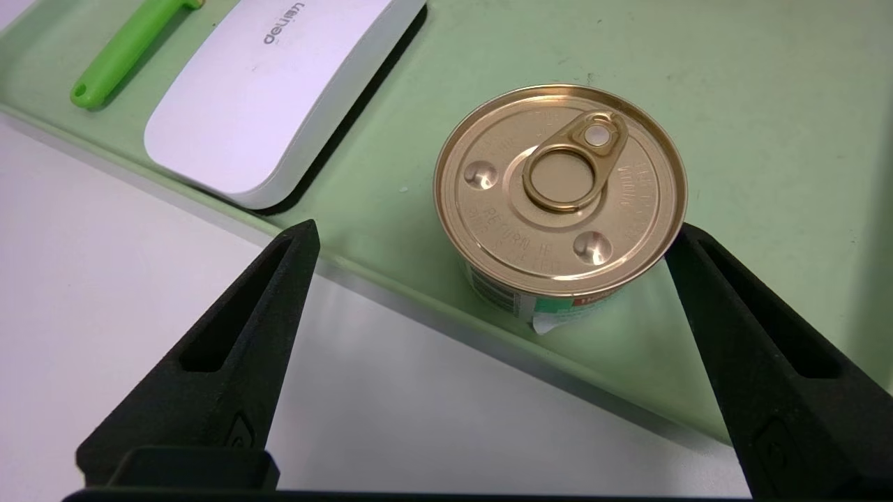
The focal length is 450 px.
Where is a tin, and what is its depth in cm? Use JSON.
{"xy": [559, 192], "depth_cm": 11.3}
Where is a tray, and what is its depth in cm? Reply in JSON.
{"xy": [767, 105], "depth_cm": 16.5}
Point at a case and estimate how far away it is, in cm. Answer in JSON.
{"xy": [271, 90], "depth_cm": 15.4}
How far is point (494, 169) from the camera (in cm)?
11.8
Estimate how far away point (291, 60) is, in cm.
15.8
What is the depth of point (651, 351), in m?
0.135
